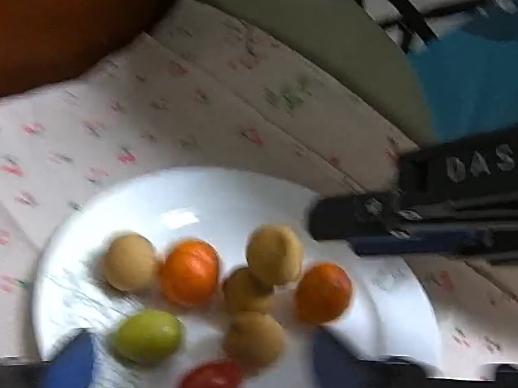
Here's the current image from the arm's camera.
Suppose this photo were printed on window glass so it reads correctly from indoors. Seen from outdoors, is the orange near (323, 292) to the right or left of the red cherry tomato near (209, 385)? Left.
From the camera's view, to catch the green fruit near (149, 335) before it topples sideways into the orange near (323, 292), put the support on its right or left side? Right.
